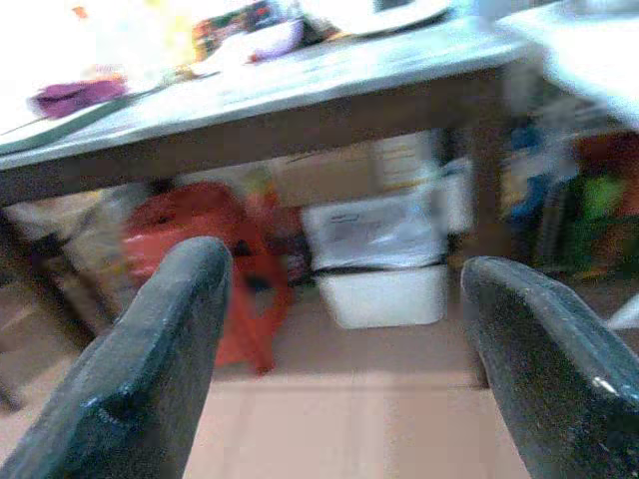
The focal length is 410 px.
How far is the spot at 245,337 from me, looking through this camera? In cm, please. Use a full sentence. From the viewpoint of this photo, the spot at 245,337 is 101.9 centimeters away.
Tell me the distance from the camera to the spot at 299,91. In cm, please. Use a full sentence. The camera sees the spot at 299,91 at a depth of 57.1 centimeters.
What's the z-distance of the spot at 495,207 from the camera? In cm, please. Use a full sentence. Relative to the camera, the spot at 495,207 sits at a depth of 65.7 centimeters.
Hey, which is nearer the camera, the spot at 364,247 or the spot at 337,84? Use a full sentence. Looking at the spot at 364,247 and the spot at 337,84, the camera sits closer to the spot at 337,84.
